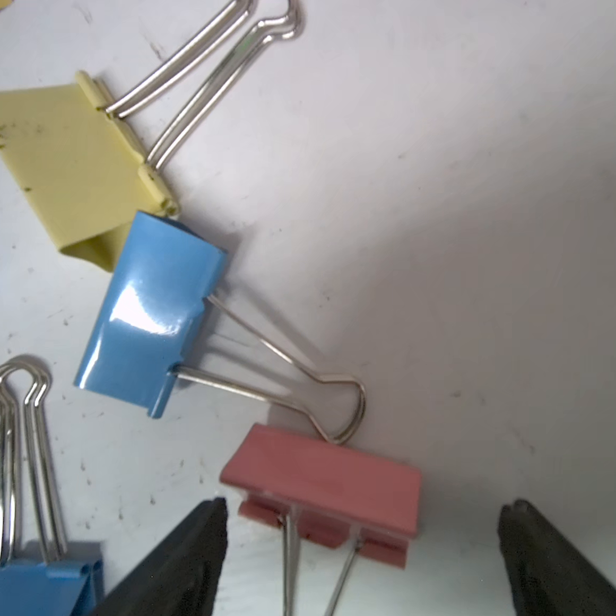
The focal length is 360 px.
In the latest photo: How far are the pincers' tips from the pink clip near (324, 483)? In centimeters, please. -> 1.4cm
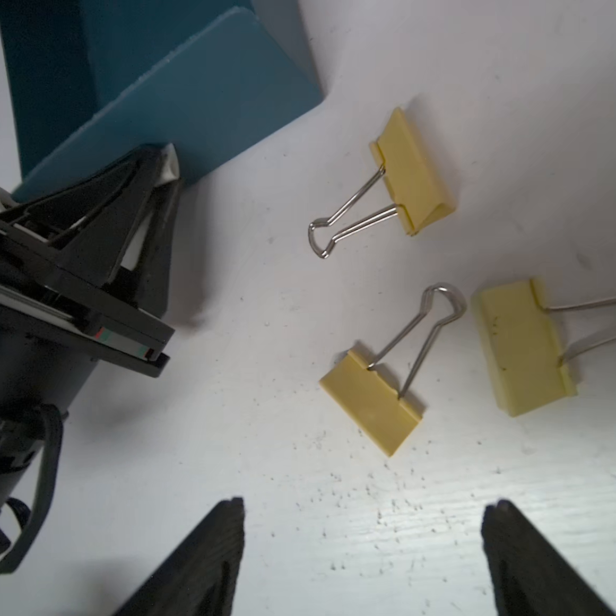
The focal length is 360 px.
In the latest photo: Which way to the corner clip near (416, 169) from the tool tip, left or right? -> right
